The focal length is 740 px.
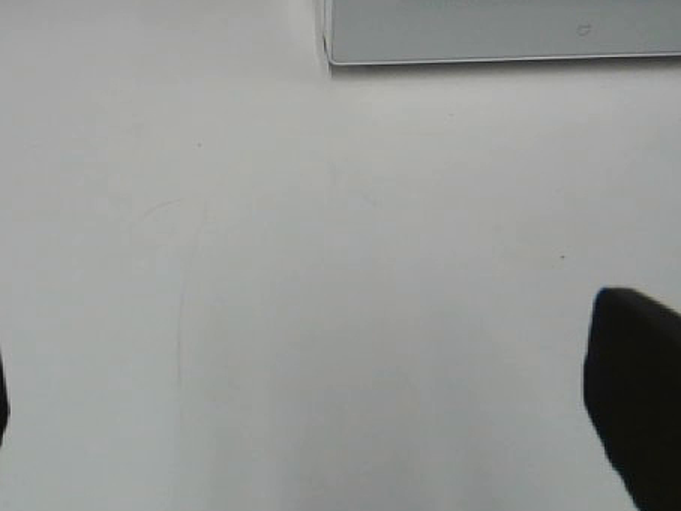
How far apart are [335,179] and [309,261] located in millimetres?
69

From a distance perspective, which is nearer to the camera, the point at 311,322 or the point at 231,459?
the point at 231,459

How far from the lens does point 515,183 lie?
0.491m

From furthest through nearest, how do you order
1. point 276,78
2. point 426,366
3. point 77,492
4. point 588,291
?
point 276,78, point 588,291, point 426,366, point 77,492

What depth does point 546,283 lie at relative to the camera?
0.446 metres

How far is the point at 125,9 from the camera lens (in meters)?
0.584

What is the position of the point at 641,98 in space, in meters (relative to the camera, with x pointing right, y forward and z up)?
(0.217, 0.544, 0.115)

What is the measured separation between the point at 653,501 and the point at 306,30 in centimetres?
51.9

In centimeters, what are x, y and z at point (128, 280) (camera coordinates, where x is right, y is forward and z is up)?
(-12.5, 43.3, -1.5)

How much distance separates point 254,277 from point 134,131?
0.497 feet

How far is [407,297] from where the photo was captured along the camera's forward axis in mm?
436

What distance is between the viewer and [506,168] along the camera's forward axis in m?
0.498

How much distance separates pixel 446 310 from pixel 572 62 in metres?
0.252

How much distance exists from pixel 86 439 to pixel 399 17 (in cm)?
33.5

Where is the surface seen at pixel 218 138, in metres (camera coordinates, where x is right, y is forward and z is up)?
(-0.085, 0.504, 0.081)

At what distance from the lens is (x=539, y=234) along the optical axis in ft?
1.533

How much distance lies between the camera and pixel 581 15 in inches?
20.60

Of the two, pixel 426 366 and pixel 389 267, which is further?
pixel 389 267

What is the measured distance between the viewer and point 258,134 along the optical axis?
0.508 m

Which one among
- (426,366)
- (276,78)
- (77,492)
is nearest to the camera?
(77,492)

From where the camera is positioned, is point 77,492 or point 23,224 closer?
point 77,492

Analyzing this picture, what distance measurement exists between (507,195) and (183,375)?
0.768 ft

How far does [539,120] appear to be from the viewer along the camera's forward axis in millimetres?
528
